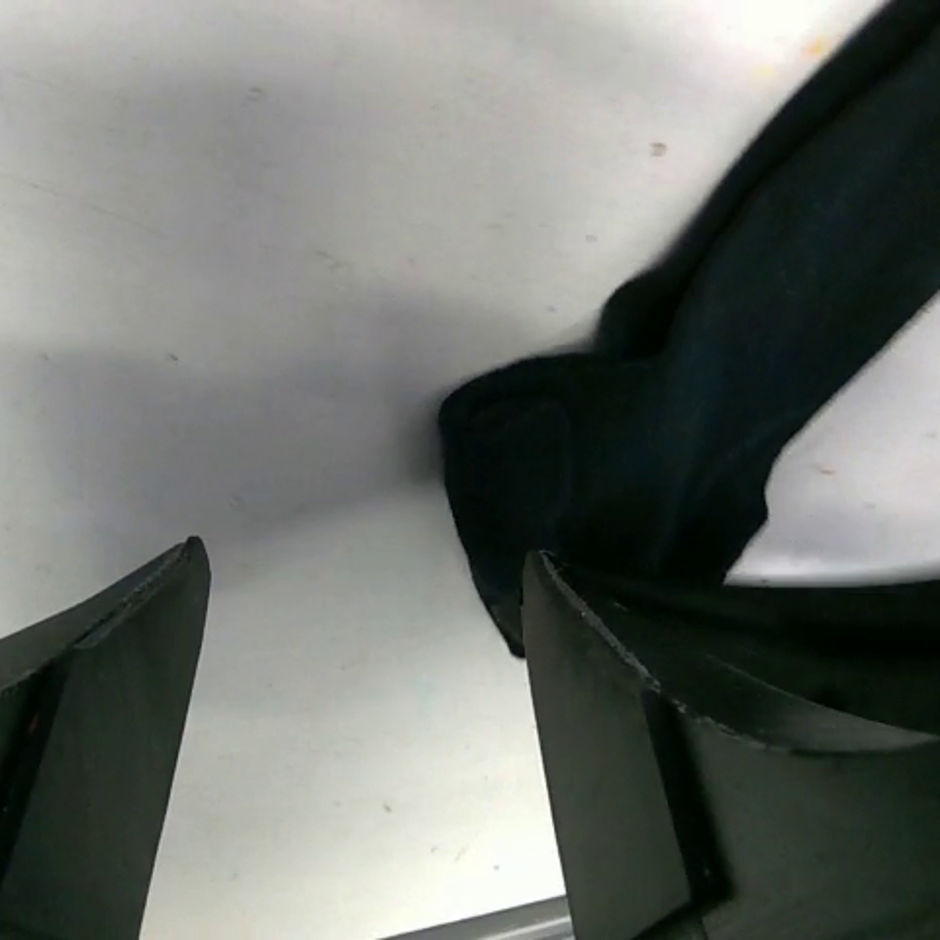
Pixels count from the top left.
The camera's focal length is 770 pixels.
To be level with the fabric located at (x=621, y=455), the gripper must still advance 4.5 centimeters.
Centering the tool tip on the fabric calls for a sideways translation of 6.2 centimeters to the right.
